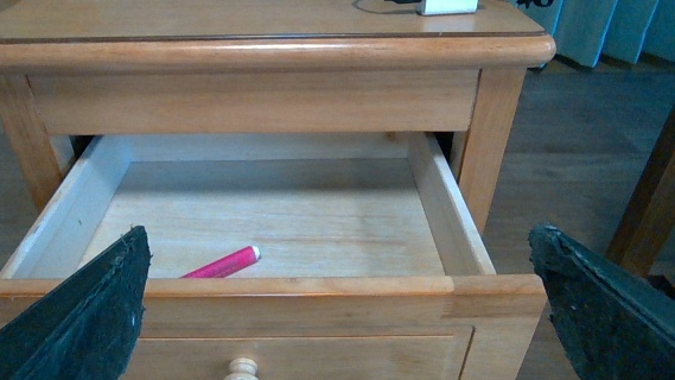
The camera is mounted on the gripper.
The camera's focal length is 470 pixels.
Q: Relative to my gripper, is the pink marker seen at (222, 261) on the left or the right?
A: left
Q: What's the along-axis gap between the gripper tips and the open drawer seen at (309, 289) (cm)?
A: 11.9 cm
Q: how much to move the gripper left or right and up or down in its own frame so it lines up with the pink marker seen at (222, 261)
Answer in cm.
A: 7.4 cm left and 24.0 cm down
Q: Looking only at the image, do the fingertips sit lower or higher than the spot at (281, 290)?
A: higher
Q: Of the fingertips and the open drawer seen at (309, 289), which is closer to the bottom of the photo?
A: the open drawer seen at (309, 289)
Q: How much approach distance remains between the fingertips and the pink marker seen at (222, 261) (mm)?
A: 230 mm
